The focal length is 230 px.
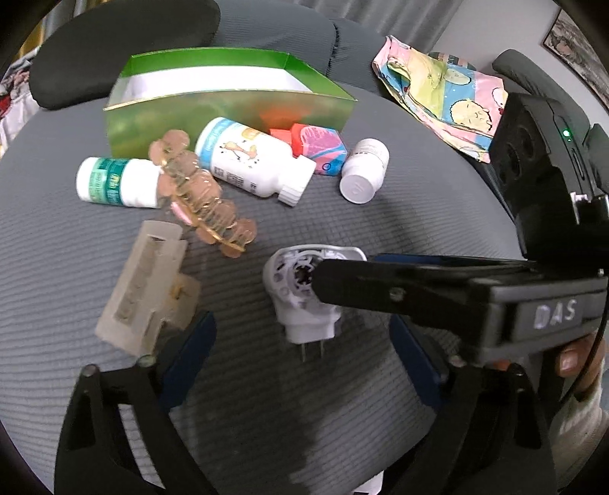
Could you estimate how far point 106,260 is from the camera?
4.46 inches

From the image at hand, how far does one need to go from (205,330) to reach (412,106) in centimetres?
76.7

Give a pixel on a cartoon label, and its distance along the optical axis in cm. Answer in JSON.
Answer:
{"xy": [251, 160], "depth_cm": 15.3}

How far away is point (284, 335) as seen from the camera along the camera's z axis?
134 millimetres

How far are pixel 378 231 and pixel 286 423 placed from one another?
178mm

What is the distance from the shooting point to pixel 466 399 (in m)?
0.042

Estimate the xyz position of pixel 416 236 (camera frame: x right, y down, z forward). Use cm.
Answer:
(12.2, -1.6, 23.4)

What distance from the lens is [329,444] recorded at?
103 mm

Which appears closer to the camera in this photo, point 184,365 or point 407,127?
point 184,365

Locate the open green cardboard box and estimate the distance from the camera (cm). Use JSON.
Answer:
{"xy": [228, 103], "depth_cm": 15.6}

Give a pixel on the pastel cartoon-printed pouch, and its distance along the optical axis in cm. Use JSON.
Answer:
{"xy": [442, 91], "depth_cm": 57.2}

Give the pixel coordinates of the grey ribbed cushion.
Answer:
(57, 267)

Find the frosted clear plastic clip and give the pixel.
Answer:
(149, 286)

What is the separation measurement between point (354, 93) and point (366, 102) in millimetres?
42

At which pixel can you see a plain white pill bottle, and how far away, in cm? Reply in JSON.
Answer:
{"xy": [365, 171], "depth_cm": 19.5}

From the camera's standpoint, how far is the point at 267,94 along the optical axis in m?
0.166

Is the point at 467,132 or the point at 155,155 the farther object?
the point at 467,132

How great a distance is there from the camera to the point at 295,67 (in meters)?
0.282

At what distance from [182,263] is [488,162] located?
2.755 feet

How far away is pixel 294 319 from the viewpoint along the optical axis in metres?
0.123

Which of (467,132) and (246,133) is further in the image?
(467,132)

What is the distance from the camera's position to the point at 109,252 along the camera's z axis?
11.6 centimetres

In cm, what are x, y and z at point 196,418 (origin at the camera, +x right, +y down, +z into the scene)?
(-5.7, 8.9, 9.0)
